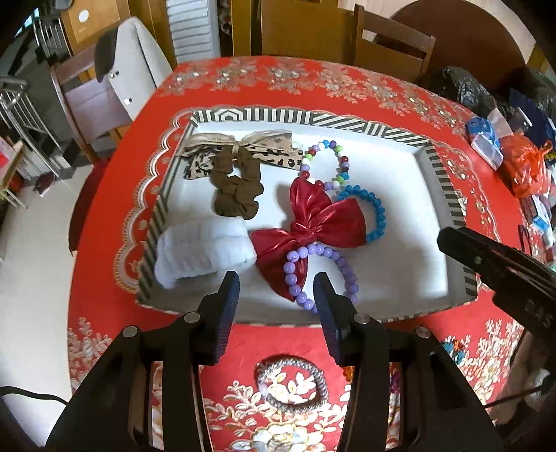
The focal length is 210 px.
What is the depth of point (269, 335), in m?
0.164
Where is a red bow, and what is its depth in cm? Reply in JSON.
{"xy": [313, 226], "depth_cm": 18.3}
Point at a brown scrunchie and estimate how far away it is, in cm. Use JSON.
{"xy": [236, 188], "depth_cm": 19.4}
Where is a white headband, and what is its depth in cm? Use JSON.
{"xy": [202, 250], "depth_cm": 15.5}
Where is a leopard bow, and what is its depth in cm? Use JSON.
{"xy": [275, 150], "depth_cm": 21.1}
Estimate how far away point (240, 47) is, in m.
0.677
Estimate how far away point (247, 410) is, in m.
0.134
